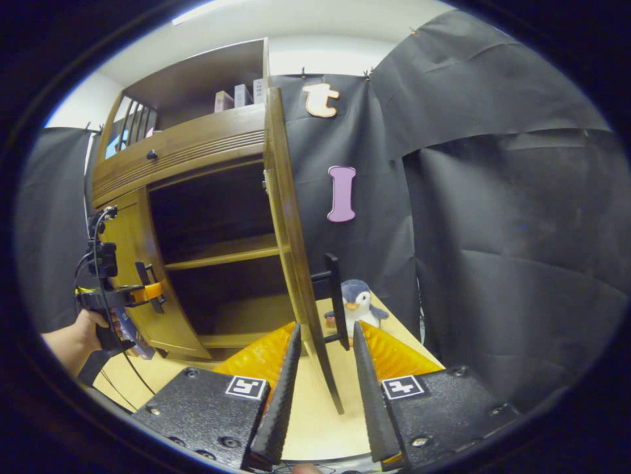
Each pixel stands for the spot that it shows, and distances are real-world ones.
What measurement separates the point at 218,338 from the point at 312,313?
54.2 cm

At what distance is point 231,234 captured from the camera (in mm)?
673

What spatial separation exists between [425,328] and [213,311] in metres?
1.118

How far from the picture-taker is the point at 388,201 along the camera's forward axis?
3.502ft

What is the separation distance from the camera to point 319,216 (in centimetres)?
106.3

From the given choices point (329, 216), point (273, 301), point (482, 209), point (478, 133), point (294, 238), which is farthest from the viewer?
point (329, 216)

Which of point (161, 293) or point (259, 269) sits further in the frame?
point (259, 269)

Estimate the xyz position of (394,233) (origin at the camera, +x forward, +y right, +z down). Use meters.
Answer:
(1.107, 0.433, -0.024)

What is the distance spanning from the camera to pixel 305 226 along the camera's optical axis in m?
1.071

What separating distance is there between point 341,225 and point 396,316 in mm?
744

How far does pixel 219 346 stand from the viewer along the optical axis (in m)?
0.492

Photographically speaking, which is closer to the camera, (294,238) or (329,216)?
(294,238)

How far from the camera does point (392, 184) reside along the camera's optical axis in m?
1.051

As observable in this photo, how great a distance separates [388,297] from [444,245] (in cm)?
61.9

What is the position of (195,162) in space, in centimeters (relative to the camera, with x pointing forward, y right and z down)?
(35.5, -24.6, -17.3)

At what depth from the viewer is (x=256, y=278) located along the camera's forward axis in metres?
0.780

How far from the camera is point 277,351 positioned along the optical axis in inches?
3.96
